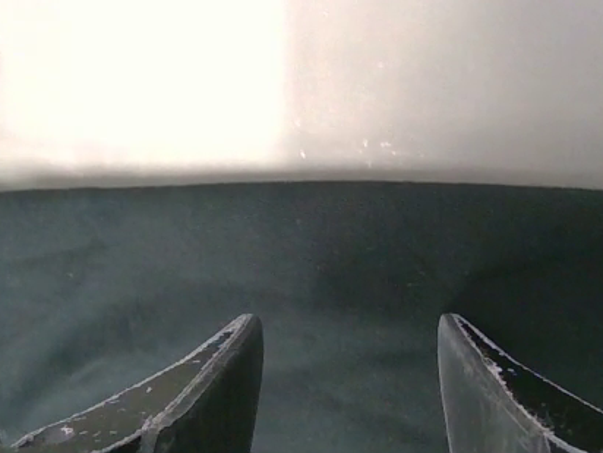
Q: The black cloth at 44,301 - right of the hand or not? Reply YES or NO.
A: NO.
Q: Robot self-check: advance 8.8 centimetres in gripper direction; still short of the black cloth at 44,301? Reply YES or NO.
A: NO.
